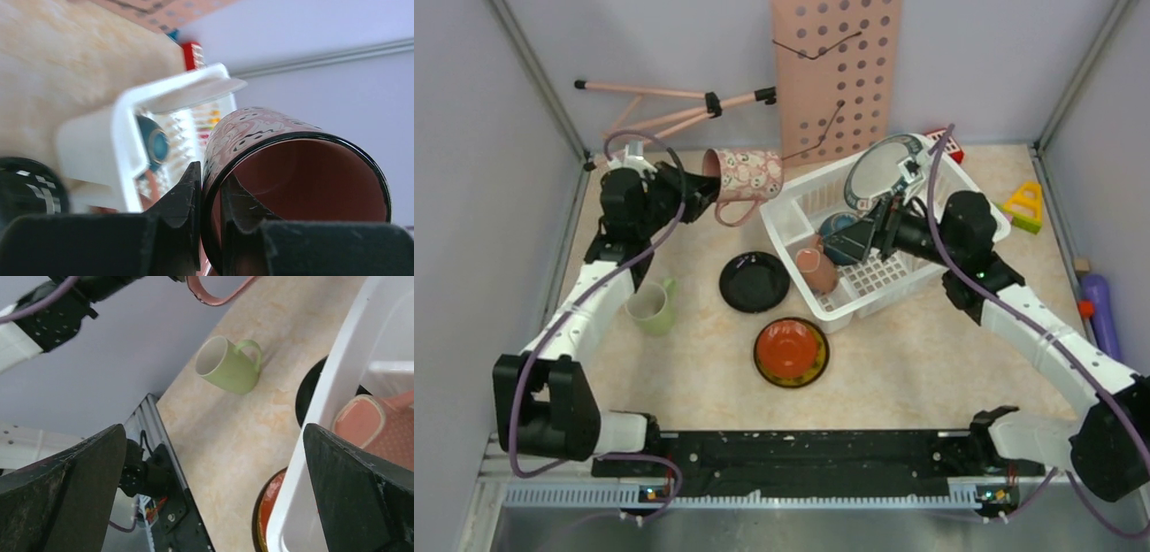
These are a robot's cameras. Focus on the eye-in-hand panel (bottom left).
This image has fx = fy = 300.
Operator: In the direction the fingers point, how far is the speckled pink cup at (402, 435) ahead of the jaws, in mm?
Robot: Looks like 43 millimetres.
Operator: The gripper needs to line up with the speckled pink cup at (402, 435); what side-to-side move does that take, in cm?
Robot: It comes to 14.5 centimetres right.
